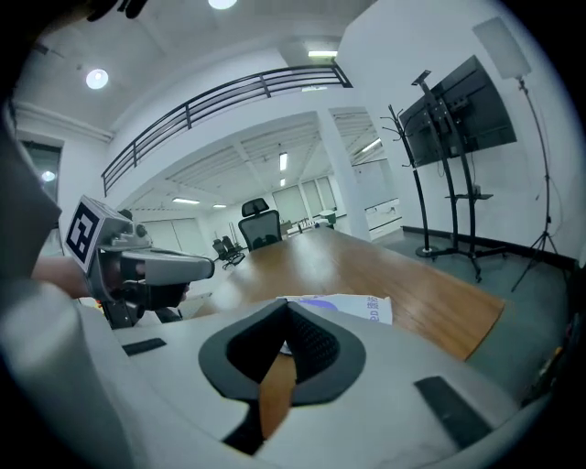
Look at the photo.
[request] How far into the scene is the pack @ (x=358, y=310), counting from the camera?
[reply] Around 17.6 cm
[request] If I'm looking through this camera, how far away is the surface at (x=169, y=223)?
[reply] Around 470.2 cm
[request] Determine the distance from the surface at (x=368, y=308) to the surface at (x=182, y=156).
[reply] Around 276.5 cm
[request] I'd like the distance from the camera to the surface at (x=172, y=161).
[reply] Around 174.0 cm
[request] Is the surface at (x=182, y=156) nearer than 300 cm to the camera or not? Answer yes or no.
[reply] Yes
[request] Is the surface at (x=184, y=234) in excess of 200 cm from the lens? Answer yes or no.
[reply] Yes
